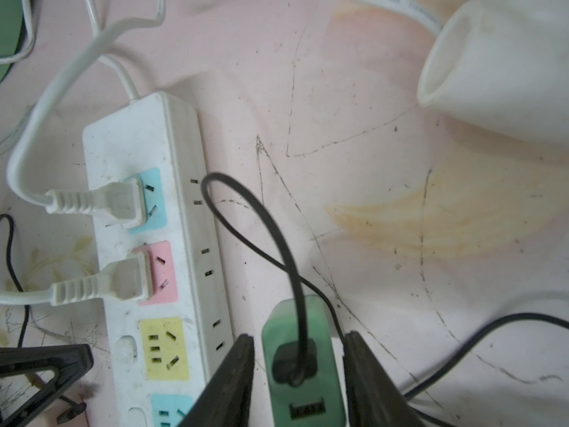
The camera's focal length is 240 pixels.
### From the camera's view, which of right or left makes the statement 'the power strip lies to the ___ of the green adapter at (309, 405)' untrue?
right

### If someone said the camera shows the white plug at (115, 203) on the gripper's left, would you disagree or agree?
agree

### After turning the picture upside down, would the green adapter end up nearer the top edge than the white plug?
yes

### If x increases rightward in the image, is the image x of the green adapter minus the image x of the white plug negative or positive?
positive

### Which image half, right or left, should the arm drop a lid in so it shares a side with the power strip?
left

